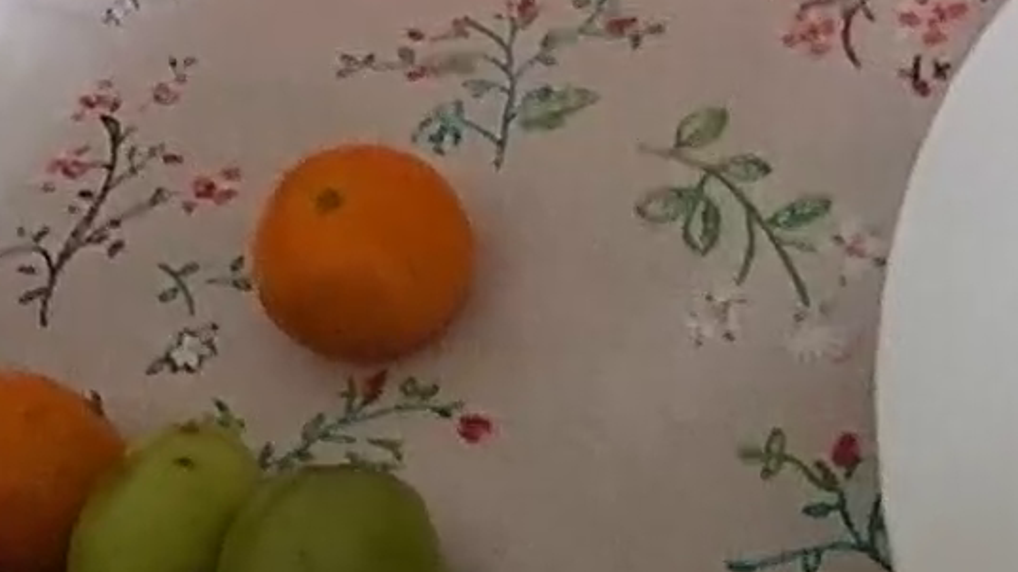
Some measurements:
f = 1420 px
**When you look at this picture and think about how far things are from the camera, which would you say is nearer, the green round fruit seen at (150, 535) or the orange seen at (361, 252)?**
Depth-wise, of the green round fruit seen at (150, 535) and the orange seen at (361, 252), the nearer is the green round fruit.

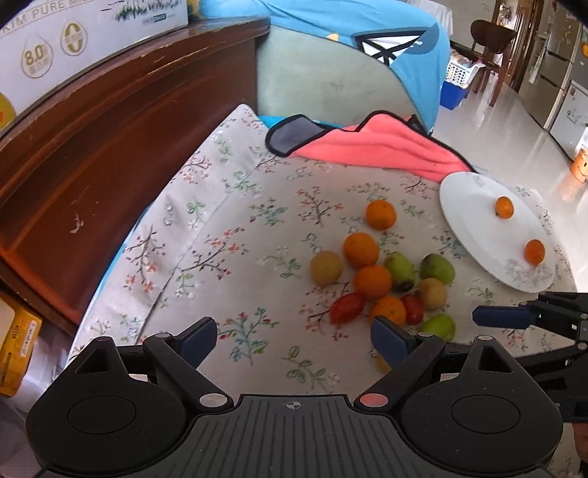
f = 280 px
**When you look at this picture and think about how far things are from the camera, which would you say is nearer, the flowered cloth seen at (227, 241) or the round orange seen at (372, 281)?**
Depth-wise, of the flowered cloth seen at (227, 241) and the round orange seen at (372, 281), the nearer is the round orange.

